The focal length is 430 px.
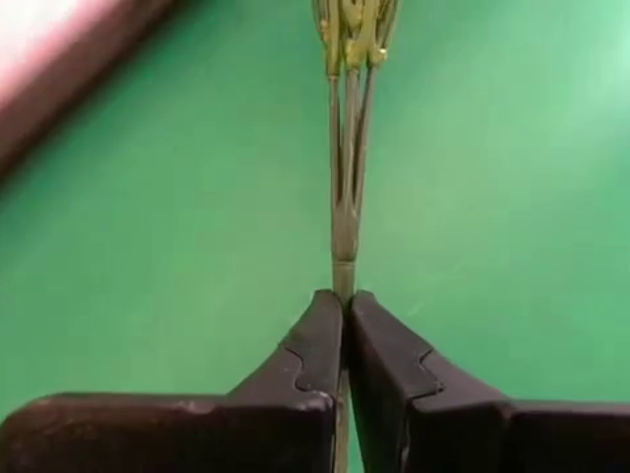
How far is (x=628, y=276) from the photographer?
178mm

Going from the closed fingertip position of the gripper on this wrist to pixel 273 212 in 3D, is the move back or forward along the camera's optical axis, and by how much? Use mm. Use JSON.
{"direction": "forward", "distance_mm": 79}

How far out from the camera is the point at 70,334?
0.580ft

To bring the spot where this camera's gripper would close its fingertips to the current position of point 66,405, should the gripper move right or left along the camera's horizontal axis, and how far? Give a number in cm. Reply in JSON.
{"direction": "left", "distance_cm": 2.8}

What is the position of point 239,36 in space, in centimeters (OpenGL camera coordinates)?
(-3.8, 10.0, -21.1)

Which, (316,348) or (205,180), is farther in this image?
(205,180)

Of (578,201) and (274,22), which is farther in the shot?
(274,22)

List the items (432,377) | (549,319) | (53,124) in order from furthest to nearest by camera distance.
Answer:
(53,124) → (549,319) → (432,377)

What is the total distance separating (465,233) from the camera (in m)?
0.184

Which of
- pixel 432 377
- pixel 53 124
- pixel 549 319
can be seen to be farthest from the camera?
pixel 53 124

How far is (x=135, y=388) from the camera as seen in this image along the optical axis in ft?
0.562

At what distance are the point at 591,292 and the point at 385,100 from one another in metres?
0.121

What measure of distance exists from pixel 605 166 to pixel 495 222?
0.057 meters

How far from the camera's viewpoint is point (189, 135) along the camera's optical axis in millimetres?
198

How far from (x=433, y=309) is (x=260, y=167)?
0.321ft

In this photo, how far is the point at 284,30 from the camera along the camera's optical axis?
0.691 feet

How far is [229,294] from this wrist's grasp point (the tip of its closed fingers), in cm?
8.3

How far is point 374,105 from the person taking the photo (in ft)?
0.656

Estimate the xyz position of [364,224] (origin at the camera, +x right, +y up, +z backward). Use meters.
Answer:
(0.021, 0.005, -0.186)

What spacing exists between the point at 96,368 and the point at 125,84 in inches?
5.24

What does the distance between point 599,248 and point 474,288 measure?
56 mm

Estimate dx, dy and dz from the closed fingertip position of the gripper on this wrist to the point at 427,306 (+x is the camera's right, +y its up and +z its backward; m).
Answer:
(0.039, -0.009, -0.068)

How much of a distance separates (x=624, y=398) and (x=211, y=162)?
0.645 feet

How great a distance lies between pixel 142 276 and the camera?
183 mm

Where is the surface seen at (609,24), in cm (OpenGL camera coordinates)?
(14.3, 10.3, -20.9)

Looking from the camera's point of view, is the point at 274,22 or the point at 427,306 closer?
the point at 427,306

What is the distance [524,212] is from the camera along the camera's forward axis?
18.6cm
